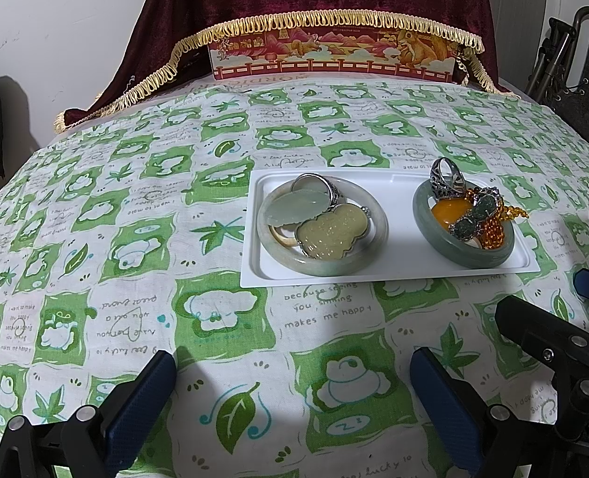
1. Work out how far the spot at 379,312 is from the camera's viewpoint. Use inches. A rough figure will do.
~5in
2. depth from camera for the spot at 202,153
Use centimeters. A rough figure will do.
~21cm
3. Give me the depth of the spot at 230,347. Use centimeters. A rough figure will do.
~11cm
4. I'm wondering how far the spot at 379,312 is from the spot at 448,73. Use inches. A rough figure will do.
~19in
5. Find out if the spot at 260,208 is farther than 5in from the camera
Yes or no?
yes
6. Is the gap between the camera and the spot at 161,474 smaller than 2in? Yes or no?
no
